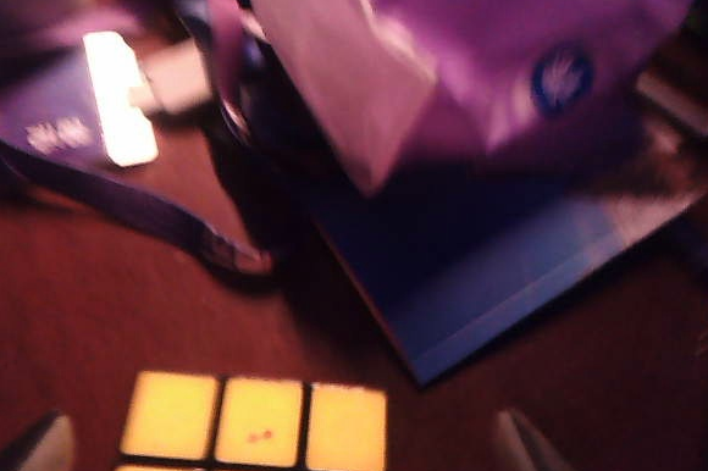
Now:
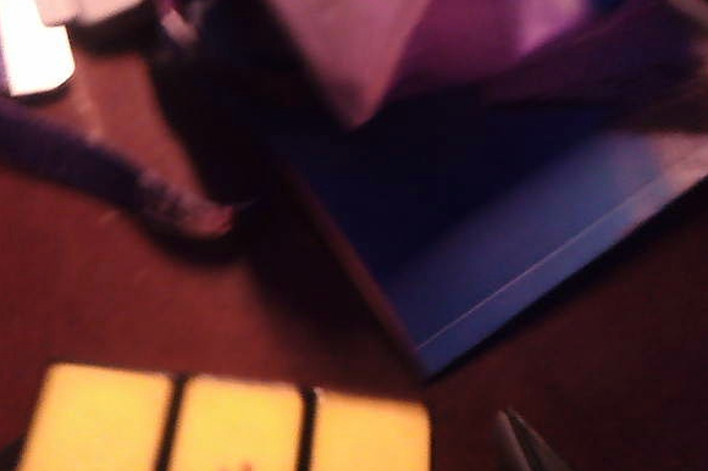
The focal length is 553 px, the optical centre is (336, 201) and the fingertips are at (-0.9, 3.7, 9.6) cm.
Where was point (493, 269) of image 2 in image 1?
[473, 303]
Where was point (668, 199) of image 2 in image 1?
[616, 251]
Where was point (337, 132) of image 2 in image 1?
[356, 197]
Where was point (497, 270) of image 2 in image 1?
[476, 304]
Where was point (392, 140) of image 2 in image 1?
[396, 204]
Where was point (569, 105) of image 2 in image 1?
[538, 175]
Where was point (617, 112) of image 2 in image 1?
[576, 182]
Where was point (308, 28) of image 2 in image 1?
[331, 122]
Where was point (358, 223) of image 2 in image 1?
[369, 266]
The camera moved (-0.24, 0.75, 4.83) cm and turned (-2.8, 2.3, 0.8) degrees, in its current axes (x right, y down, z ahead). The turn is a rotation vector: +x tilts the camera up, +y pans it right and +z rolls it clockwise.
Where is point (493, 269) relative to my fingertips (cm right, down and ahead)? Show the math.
Match in image 1: (473, 303)
Lens distortion: small
Without the rotation = (473, 303) rotated by (2.8, -2.3, -0.8) degrees = (450, 273)
Disparity in x = 450 − 493 = -43 px
Pixels from centre = 450 − 336 = 114 px
Depth = (focal length × move right − pixels from centre × move ahead) / disparity = (553 × (-0.24) − 114 × 4.83) / (-43) = (-132.72 − 550.62) / (-43) = -683.34 / (-43) = 15.9 cm
Right of the camera = (x − centre x) × depth / focal length = (493 − 336) × 15.9 / 553 = 4.5 cm
Down from the camera = (y − centre y) × depth / focal length = (269 − 201) × 15.9 / 553 = 2.0 cm
Offset = (right, down, depth) − fingertips = (4.5, 2.0, 15.9) − (-0.9, 3.7, 9.6) = (5.4, -1.7, 6.3) cm
Is that point where the fingertips would close? no
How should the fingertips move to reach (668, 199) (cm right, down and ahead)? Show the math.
Match in image 1: (616, 251)
Lens distortion: small
Without the rotation = (616, 251) rotated by (2.8, -2.3, -0.8) degrees = (588, 219)
Disparity in x = 588 − 668 = -80 px
Pixels from centre = 588 − 336 = 252 px
Depth = (focal length × move right − pixels from centre × move ahead) / disparity = (553 × (-0.24) − 252 × 4.83) / (-80) = (-132.72 − 1217.16) / (-80) = -1349.88 / (-80) = 16.9 cm
Right of the camera ≈ 10.0 cm
Down from the camera ≈ -0.1 cm
Offset = (right, down, depth) − fingertips = (10.0, -0.1, 16.9) − (-0.9, 3.7, 9.6) = (10.9, -3.8, 7.3) cm
Is that point where the fingertips would close? no
